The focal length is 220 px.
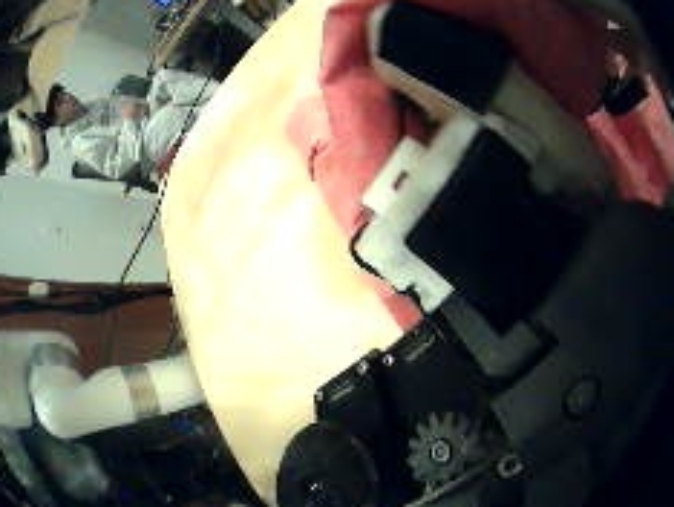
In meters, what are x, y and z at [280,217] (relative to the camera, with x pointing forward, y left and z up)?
(0.201, 0.053, 0.034)

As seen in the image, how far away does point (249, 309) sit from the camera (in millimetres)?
223

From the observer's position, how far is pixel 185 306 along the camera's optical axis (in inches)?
11.68

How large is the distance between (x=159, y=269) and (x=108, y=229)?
0.53 m

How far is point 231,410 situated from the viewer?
24.2 centimetres

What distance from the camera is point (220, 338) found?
0.25m

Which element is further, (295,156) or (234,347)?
(234,347)

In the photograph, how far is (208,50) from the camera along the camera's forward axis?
3.370ft

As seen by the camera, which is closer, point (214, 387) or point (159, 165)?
point (214, 387)

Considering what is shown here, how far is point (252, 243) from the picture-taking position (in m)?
0.22

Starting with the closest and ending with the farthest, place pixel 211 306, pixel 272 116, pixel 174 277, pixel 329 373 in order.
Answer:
1. pixel 329 373
2. pixel 272 116
3. pixel 211 306
4. pixel 174 277

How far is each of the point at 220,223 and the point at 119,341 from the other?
1.51 metres

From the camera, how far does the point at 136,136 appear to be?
69.5 cm

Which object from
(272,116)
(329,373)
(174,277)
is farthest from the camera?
(174,277)

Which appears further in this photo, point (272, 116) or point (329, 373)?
point (272, 116)

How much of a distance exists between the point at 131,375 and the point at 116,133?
1206 mm

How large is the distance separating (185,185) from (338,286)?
330 millimetres

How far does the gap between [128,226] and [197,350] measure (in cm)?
171.2

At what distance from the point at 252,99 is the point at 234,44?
177.9 cm

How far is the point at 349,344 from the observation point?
16.9cm

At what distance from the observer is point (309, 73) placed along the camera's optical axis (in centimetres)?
18.5

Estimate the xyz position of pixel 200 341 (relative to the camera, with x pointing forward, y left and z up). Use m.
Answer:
(0.275, 0.196, -0.139)

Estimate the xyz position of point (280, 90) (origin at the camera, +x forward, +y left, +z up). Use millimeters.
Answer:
(205, 60, 191)
